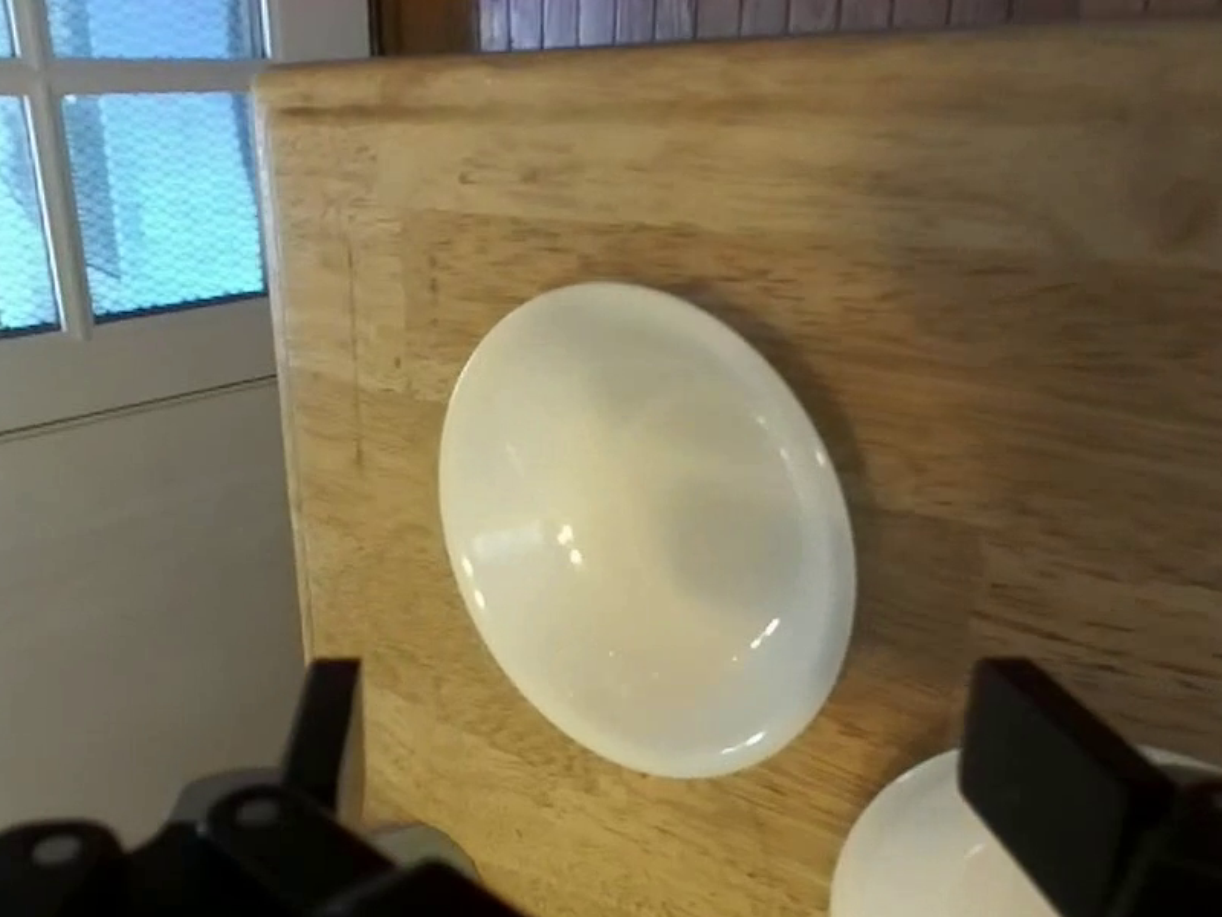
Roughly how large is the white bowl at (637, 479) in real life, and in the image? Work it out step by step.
Real span ≈ 13.2 cm
Edge pixels: (532, 300), (760, 758)
Span in pixels = √((760 - 532)² + (758 - 300)²) = 512 px
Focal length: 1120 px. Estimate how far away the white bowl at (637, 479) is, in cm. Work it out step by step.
Distance = focal length × real span / span in pixels = 1120 × 13.2 / 512 = 28.9 cm
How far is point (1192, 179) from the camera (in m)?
0.212
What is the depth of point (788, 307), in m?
0.279
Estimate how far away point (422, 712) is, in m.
0.446
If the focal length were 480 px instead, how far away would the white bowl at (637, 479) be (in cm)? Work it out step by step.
Distance = focal length × real span / span in pixels = 480 × 13.2 / 512 = 12.4 cm
